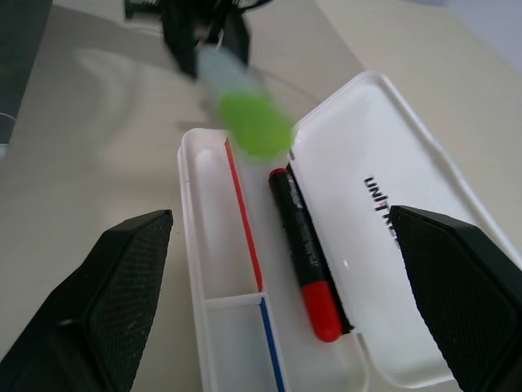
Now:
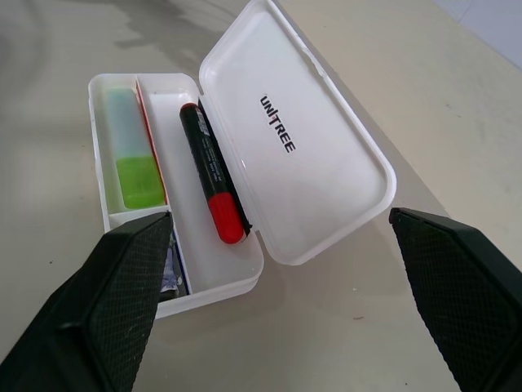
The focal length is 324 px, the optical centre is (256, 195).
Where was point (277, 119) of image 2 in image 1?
[389, 208]
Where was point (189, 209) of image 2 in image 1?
[279, 292]
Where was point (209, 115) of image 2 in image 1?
[301, 185]
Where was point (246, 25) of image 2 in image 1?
[350, 95]
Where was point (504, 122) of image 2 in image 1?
out of view
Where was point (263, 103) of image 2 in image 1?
[367, 184]
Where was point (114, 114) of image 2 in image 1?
[204, 176]
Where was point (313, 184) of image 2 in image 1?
hidden
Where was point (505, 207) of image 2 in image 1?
out of view
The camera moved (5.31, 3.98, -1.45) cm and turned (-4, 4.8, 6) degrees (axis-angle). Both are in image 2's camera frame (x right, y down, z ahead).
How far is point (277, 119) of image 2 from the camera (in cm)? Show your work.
Same point in image 1: (389, 208)
Lens distortion: small
Without the rotation = (389, 208) rotated by (4, -4.8, -6) degrees = (358, 173)
Shift in x = 358 - 277 = 81 px
Pixels from centre = 358 - 256 = 102 px
Depth = (focal length * move right - pixels from centre * move ahead) / shift = (324 * 5.31 - 102 * (-1.45)) / 81 = (1720.44 - (-147.9)) / 81 = 1868.34 / 81 = 23.1 cm
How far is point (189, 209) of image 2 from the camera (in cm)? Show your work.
Same point in image 1: (279, 292)
Lens distortion: small
Without the rotation = (279, 292) rotated by (4, -4.8, -6) degrees = (260, 266)
Shift in x = 260 - 189 = 71 px
Pixels from centre = 260 - 256 = 4 px
Depth = (focal length * move right - pixels from centre * move ahead) / shift = (324 * 5.31 - 4 * (-1.45)) / 71 = (1720.44 - (-5.8)) / 71 = 1726.24 / 71 = 24.3 cm
